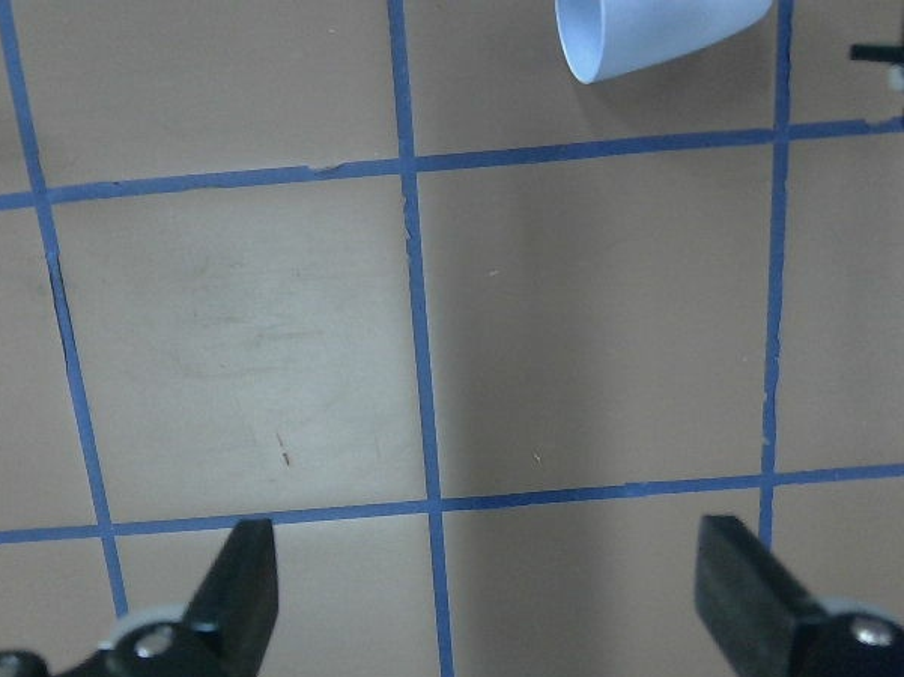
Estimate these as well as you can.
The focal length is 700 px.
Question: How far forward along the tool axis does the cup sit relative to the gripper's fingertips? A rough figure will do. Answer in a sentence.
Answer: That'd be 0.24 meters.

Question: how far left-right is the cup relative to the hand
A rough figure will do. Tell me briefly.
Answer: Approximately 0.07 meters to the right.

